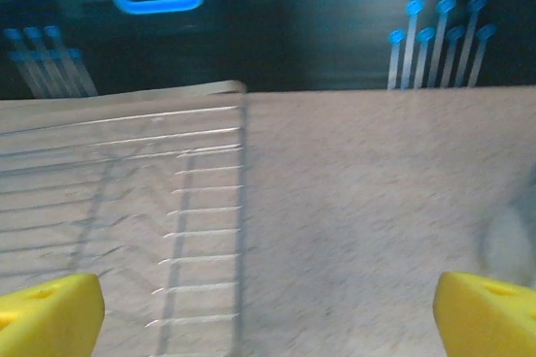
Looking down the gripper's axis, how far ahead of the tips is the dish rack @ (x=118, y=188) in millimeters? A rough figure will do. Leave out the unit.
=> 350
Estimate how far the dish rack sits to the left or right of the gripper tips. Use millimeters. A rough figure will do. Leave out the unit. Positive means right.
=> -188
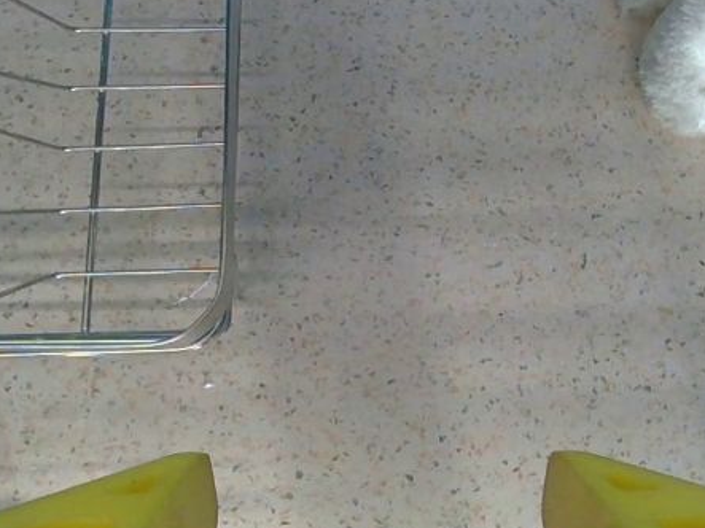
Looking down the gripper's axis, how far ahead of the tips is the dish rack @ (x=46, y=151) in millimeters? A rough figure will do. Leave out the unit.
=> 237
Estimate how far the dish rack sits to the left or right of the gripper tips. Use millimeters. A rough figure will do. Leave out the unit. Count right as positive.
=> -167
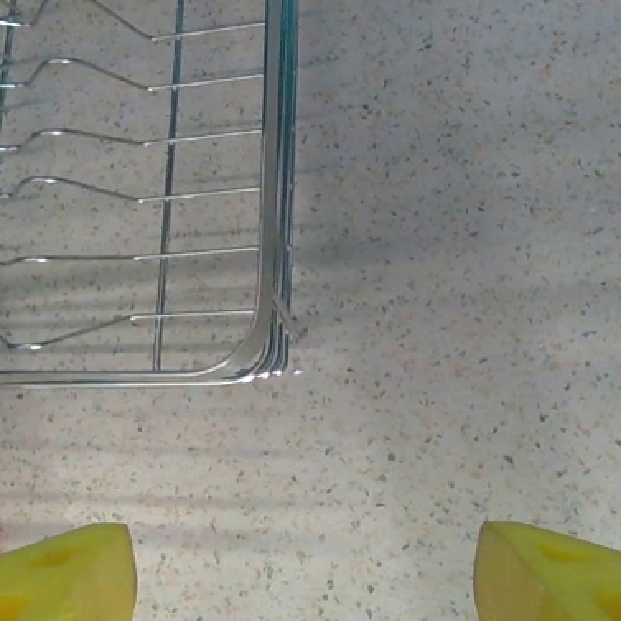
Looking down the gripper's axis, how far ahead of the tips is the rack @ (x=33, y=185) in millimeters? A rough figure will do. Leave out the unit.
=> 303
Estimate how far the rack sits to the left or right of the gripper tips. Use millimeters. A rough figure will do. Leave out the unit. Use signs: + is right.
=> -155
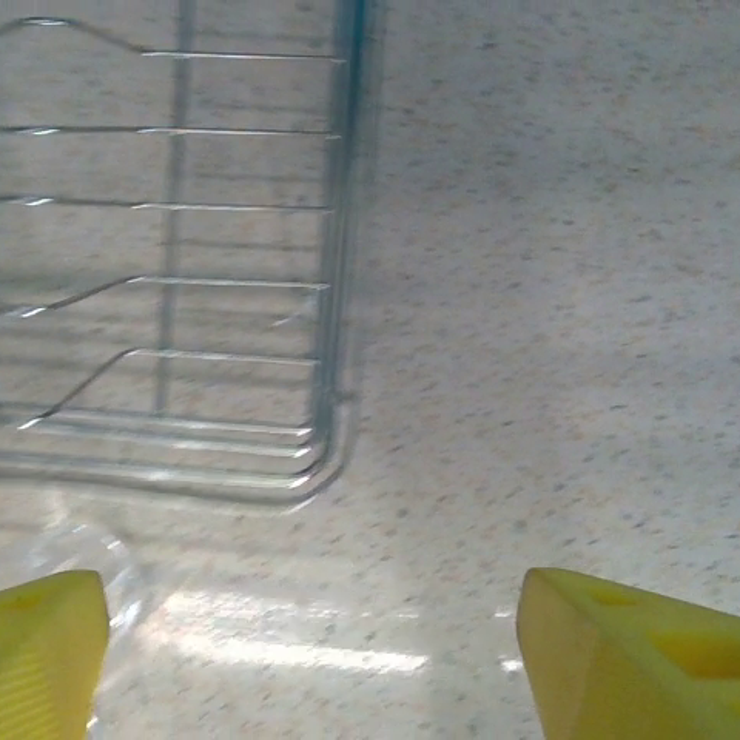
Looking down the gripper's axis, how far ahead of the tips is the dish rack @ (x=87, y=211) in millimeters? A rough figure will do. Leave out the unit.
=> 212
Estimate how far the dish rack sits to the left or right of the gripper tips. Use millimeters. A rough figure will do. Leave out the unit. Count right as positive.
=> -101
